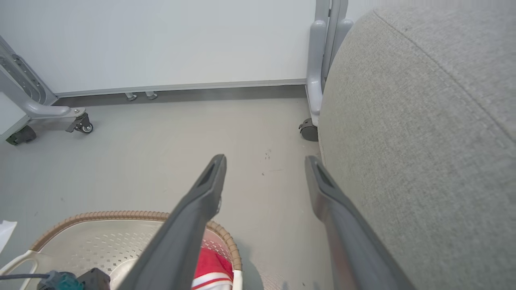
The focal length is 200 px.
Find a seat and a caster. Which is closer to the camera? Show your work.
Seat: pixel (423, 121), depth ≈ 13.0 cm
Caster: pixel (310, 130), depth ≈ 52.2 cm
Comparison: 13.0 < 52.2
Closer to the camera: seat
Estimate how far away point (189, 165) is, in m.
0.524
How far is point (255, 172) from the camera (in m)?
0.488
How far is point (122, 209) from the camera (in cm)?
45.7
